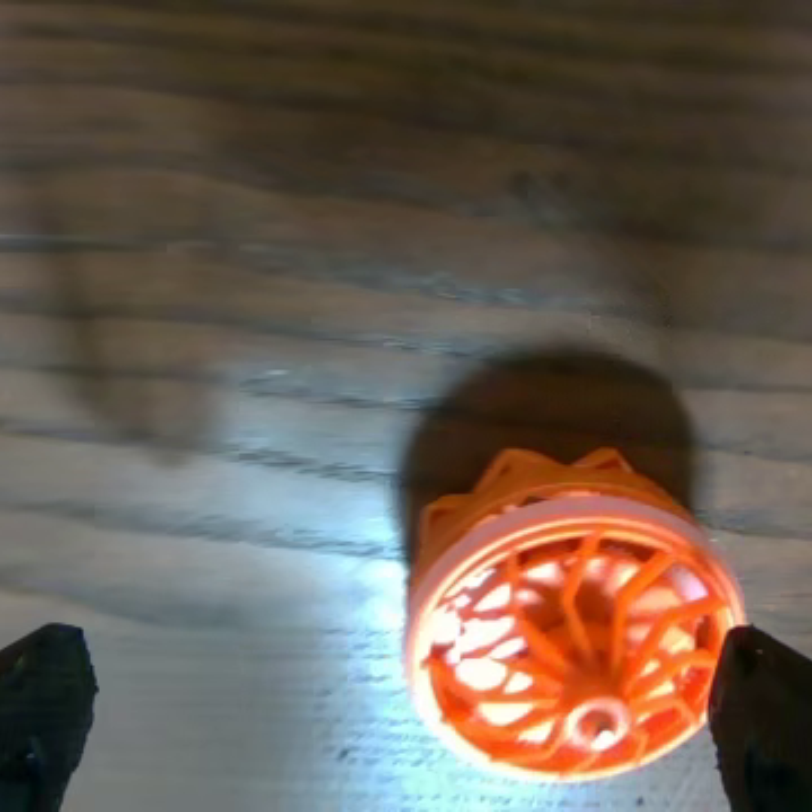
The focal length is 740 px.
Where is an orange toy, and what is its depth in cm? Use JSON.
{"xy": [576, 610], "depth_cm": 10.4}
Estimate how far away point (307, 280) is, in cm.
11.1
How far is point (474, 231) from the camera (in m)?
0.108
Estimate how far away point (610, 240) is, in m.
0.108
